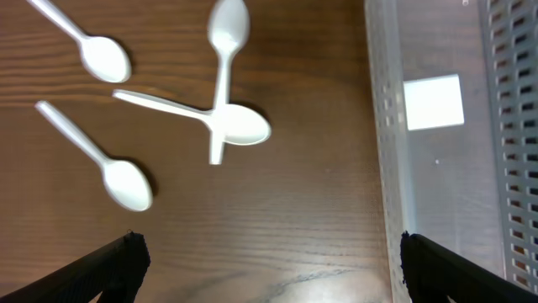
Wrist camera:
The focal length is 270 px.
If the handle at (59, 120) were knocked straight sideways toward the farther of the photo's left and right edges, which edge would it head for, right or left? right
The handle never gets reached by a sideways scan starting at the image centre if the scan goes which way, right or left? right
